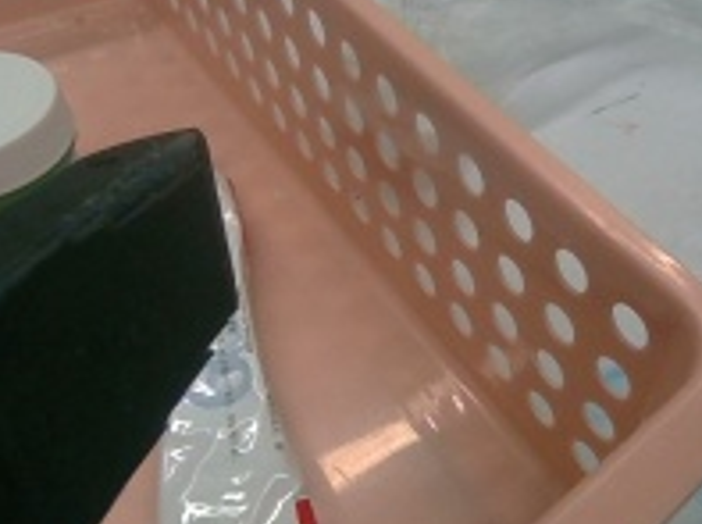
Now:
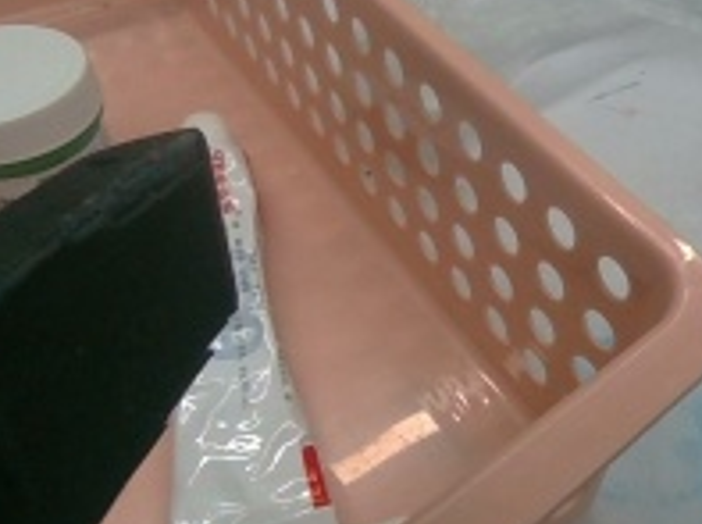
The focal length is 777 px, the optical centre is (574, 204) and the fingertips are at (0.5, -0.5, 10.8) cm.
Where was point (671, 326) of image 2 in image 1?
[700, 386]
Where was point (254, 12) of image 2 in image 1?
[236, 30]
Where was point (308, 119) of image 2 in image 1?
[295, 143]
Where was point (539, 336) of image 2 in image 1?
[547, 379]
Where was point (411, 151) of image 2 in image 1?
[406, 181]
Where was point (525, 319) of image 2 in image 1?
[531, 360]
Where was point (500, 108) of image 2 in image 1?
[502, 141]
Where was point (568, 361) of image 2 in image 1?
[579, 407]
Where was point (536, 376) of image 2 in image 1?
[543, 418]
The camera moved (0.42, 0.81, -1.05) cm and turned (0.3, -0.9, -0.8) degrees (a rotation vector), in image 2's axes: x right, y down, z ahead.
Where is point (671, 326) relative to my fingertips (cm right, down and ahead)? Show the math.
In image 1: (700, 386)
Lens distortion: small
Corrected for the turn = (700, 386) rotated by (-0.3, 0.9, 0.8) degrees = (710, 393)
Disparity in y = 393 - 326 = 67 px
Pixels from centre = 393 - 204 = 189 px
Depth = (focal length * move down - pixels from centre * move ahead) / disparity = (777 * 0.81 - 189 * (-1.05)) / 67 = (629.37 - (-198.45)) / 67 = 827.82 / 67 = 12.4 cm
Right of the camera = (x - centre x) * depth / focal length = (671 - 574) * 12.4 / 777 = 1.5 cm
Down from the camera = (y - centre y) * depth / focal length = (326 - 204) * 12.4 / 777 = 1.9 cm
From the fingertips = (right, down, depth) - fingertips = (1.5, 1.9, 12.4) - (0.5, -0.5, 10.8) = (1.0, 2.4, 1.6) cm
Is that point where the fingertips would close? no
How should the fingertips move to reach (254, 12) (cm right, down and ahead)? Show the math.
In image 1: (236, 30)
Lens distortion: small
Corrected for the turn = (236, 30) rotated by (-0.3, 0.9, 0.8) degrees = (253, 31)
Disparity in y = 31 - 12 = 19 px
Pixels from centre = 31 - 204 = -173 px
Depth = (focal length * move down - pixels from centre * move ahead) / disparity = (777 * 0.81 - (-173) * (-1.05)) / 19 = (629.37 - 181.65) / 19 = 447.72 / 19 = 23.6 cm
Right of the camera = (x - centre x) * depth / focal length = (254 - 574) * 23.6 / 777 = -9.7 cm
Down from the camera = (y - centre y) * depth / focal length = (12 - 204) * 23.6 / 777 = -5.8 cm
From the fingertips = (right, down, depth) - fingertips = (-9.7, -5.8, 23.6) - (0.5, -0.5, 10.8) = (-10.2, -5.3, 12.8) cm
Is that point where the fingertips would close? no
